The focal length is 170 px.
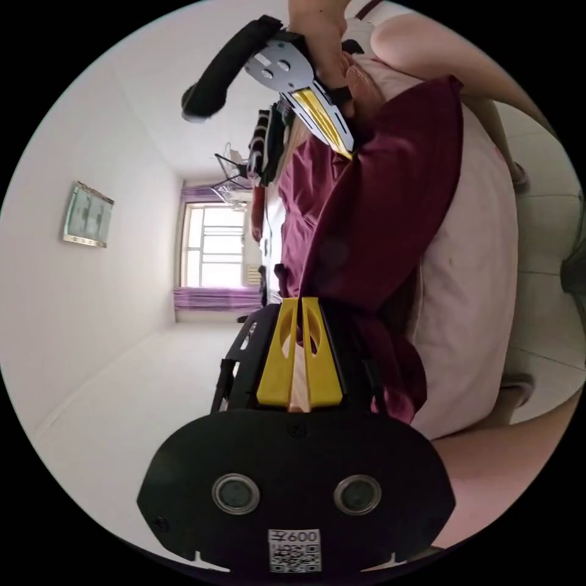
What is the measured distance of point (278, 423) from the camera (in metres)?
0.048

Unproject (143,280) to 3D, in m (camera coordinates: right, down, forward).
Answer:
(-3.274, -0.367, 2.848)

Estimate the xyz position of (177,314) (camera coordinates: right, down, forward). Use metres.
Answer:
(-3.438, 0.484, 4.348)

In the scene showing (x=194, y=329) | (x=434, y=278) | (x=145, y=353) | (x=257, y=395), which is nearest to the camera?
(x=257, y=395)

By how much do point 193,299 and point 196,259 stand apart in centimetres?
117.9

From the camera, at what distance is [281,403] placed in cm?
6.2

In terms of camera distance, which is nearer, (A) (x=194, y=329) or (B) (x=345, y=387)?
(B) (x=345, y=387)

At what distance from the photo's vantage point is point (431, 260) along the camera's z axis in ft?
0.494

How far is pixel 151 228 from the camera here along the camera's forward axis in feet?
9.369

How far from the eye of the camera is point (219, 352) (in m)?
3.114

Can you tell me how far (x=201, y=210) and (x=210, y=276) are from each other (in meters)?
2.018

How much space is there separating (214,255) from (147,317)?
8.211ft

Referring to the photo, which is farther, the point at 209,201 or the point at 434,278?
the point at 209,201

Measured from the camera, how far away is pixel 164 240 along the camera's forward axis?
11.481ft

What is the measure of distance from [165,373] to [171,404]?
76.0cm

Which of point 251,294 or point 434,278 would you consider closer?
point 434,278

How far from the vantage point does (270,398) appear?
0.205 ft

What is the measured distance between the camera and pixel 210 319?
181.04 inches

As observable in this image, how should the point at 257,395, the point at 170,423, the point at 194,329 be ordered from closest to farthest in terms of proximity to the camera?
the point at 257,395 < the point at 170,423 < the point at 194,329

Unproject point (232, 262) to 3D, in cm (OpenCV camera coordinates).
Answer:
(-181.4, -102.0, 470.9)

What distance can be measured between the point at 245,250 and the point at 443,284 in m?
4.927

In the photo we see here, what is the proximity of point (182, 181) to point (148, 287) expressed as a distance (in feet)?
10.358

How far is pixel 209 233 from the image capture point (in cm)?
445.0
